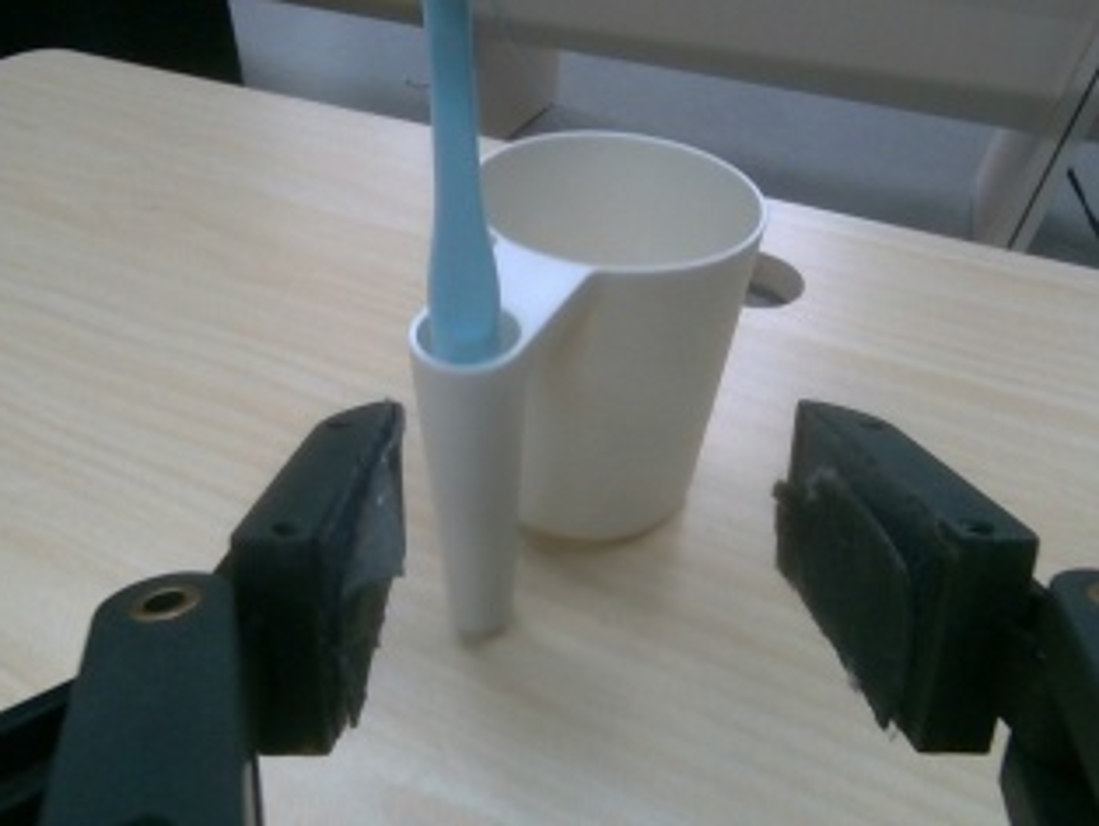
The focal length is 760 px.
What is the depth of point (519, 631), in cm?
20.5
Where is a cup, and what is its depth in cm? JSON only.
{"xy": [561, 425], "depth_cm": 18.9}
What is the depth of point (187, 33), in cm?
120.9
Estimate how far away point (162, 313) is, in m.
0.309
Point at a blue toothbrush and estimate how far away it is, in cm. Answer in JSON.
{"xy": [463, 299], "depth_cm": 12.9}
